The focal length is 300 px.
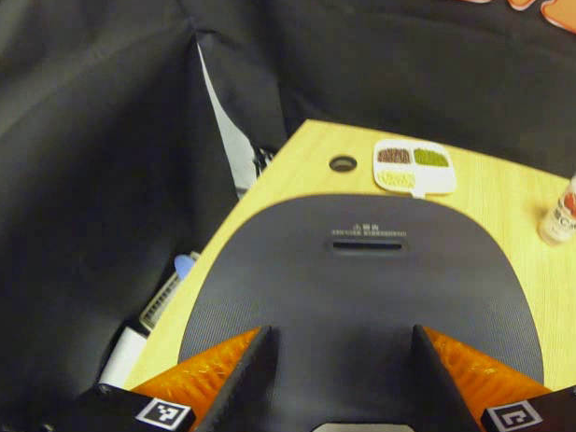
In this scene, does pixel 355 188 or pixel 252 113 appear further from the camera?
pixel 252 113

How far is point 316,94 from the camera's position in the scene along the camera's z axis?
75.4 centimetres

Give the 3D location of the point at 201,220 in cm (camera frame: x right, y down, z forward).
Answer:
(-34.9, 2.0, 116.1)

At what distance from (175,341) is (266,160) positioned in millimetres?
939

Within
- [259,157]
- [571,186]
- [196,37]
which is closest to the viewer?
[571,186]

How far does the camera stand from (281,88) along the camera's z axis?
0.881 m

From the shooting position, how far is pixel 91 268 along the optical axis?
65.7cm

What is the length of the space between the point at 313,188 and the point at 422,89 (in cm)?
35.4

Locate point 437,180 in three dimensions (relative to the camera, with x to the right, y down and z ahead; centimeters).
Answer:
(27.9, -7.8, 50.8)

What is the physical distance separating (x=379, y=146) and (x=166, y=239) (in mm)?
768

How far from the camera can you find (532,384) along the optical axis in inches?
2.73

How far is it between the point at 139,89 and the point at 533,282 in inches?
38.18

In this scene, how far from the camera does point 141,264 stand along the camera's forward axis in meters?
0.880

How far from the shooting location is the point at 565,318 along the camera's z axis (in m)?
0.270

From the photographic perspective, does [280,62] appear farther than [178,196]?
No

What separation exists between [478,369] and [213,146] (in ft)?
3.676

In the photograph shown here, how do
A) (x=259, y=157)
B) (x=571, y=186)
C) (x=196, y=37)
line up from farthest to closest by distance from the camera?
(x=259, y=157) → (x=196, y=37) → (x=571, y=186)

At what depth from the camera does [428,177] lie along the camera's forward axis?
20.34 inches

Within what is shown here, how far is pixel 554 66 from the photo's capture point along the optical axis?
0.310m

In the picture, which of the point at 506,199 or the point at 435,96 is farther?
the point at 435,96

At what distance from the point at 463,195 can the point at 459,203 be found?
28mm

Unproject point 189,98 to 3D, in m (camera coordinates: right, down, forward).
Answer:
(-0.329, -0.423, 0.861)

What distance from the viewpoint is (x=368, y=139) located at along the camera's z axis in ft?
2.194
